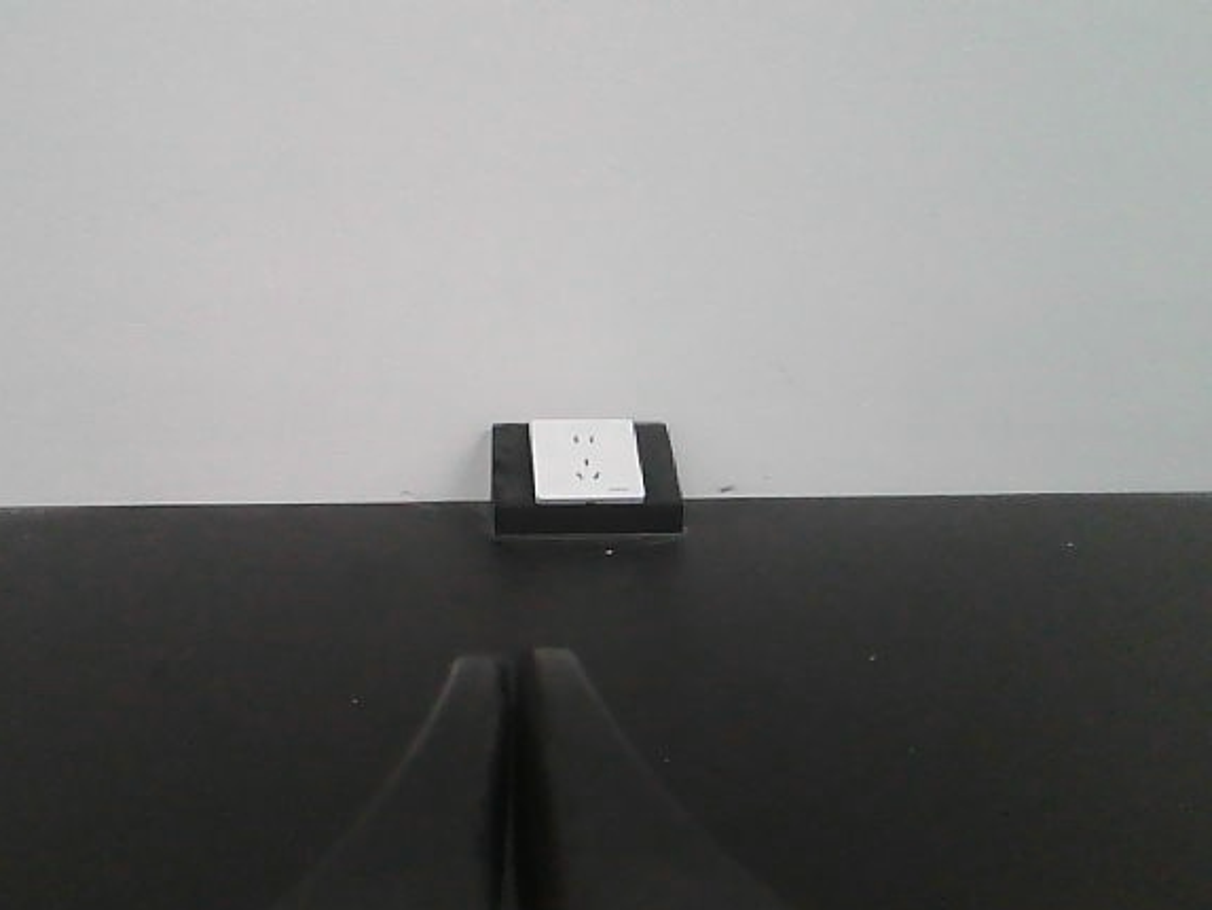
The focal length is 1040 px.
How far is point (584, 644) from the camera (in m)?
0.62
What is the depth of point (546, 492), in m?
0.80
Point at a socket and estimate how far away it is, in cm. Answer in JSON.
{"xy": [584, 460], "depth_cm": 82.4}
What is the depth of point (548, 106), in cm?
80.0
